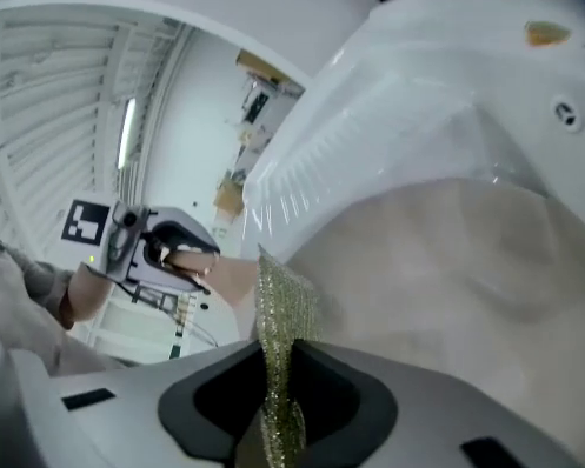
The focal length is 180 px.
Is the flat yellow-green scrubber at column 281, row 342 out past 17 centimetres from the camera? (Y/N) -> N.
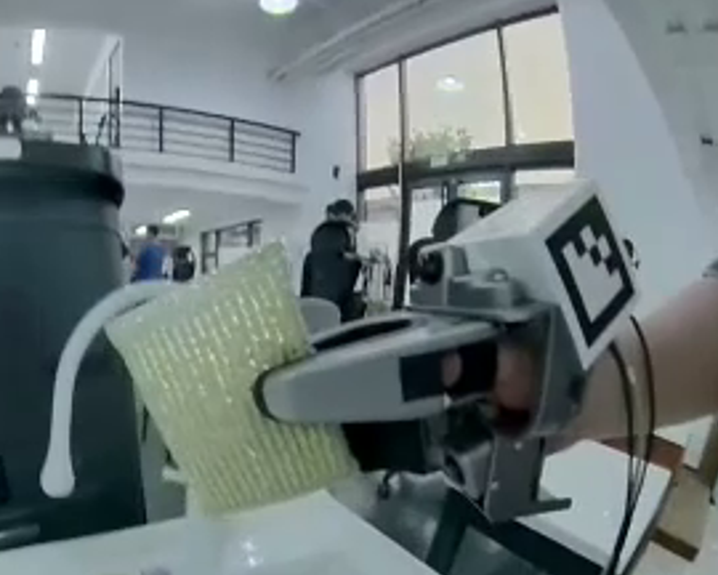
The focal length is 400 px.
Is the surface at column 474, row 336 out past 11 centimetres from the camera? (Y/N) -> Y.
